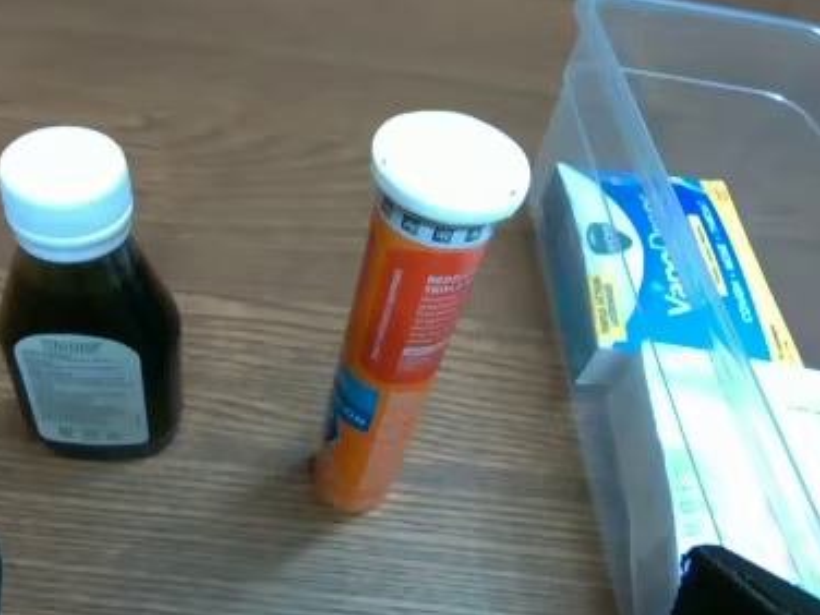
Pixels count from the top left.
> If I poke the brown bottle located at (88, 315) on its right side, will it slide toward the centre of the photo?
no
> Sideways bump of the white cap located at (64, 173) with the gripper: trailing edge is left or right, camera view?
right
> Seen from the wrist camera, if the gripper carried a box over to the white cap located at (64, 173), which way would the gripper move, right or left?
left
